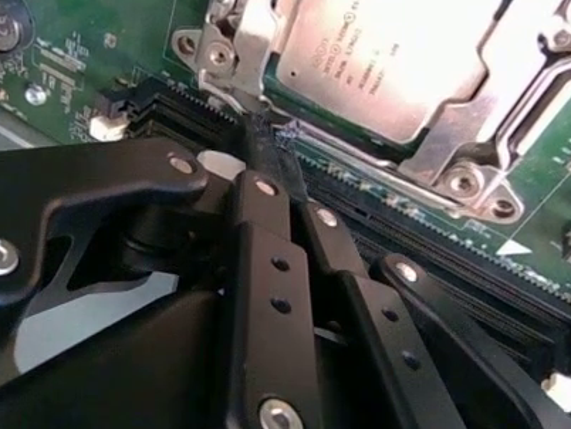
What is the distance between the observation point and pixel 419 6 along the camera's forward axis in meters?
0.119

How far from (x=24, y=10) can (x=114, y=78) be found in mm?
37

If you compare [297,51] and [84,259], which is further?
[297,51]

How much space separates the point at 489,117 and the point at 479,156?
13 millimetres

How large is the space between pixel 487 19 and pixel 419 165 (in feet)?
0.126

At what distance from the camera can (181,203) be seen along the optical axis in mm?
106

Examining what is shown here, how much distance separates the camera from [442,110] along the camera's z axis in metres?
0.132

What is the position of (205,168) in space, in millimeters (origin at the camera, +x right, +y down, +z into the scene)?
(-17, -10, 116)

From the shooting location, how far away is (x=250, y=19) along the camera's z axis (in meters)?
0.135

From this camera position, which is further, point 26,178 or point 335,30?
point 335,30

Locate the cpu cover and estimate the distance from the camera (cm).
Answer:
(259, 2), 13.2 cm

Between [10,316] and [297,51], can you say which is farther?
[297,51]

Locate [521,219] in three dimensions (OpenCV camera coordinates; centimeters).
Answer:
(5.9, 0.1, 14.9)

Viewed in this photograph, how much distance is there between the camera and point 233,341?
0.072 meters

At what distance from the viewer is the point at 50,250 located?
0.297ft

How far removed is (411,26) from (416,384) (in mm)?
76

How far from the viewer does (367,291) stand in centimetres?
9.9

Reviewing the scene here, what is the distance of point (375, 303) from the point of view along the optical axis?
9.7 centimetres
